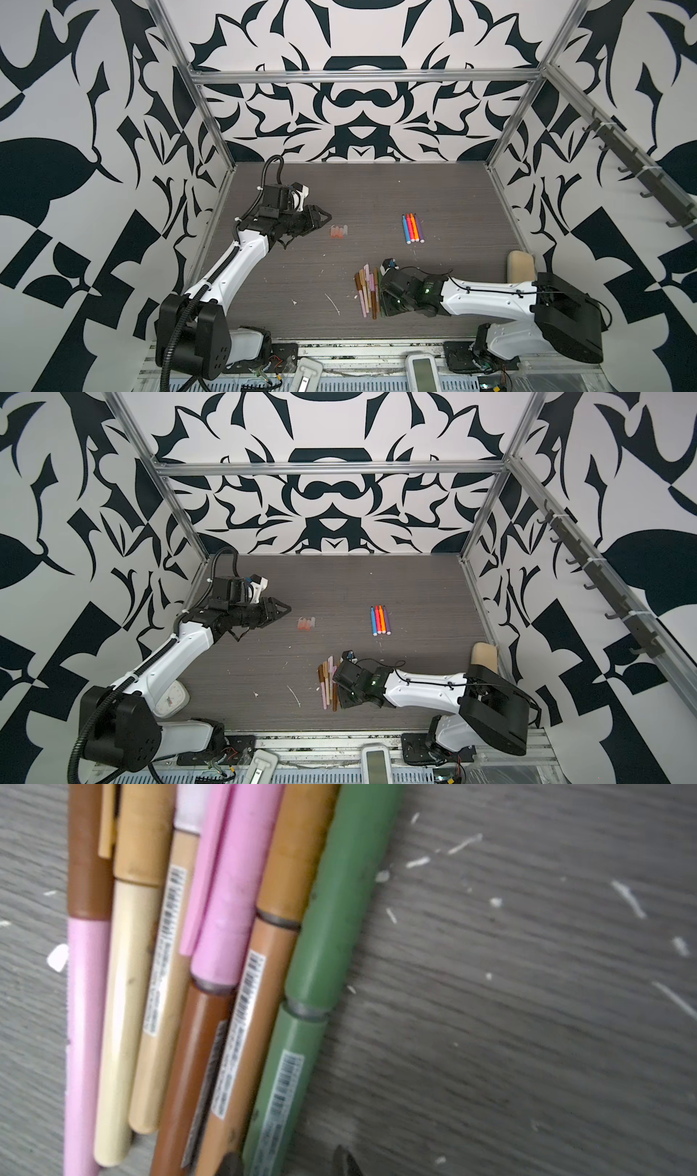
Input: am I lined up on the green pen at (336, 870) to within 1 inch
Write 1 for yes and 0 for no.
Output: 0
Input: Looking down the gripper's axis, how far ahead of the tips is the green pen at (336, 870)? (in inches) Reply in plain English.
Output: Looks like 0.8 inches.
